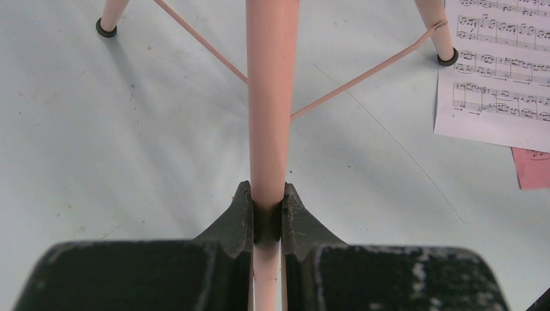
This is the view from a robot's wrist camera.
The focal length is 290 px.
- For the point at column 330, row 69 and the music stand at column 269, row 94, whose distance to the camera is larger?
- the point at column 330, row 69
